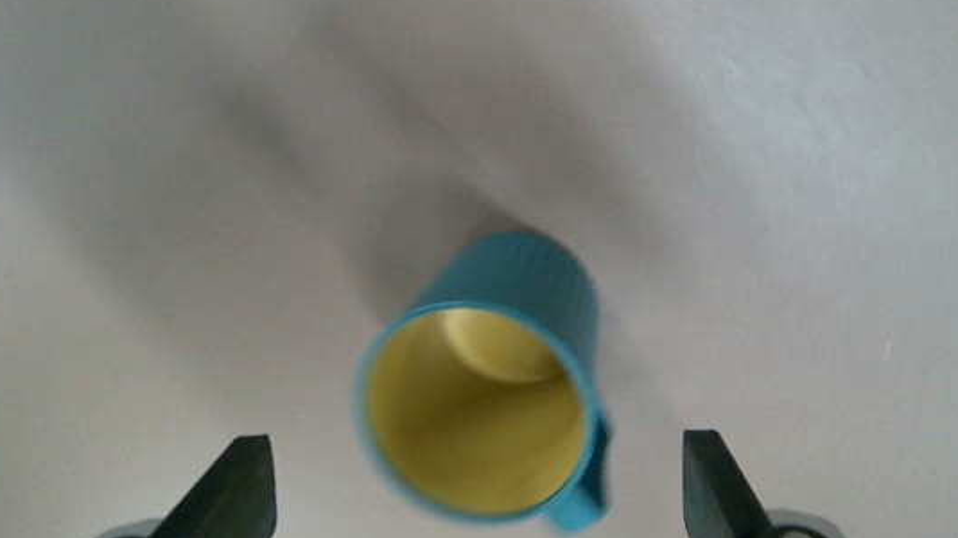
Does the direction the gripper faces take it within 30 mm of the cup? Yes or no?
no

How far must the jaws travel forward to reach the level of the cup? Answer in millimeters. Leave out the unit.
112

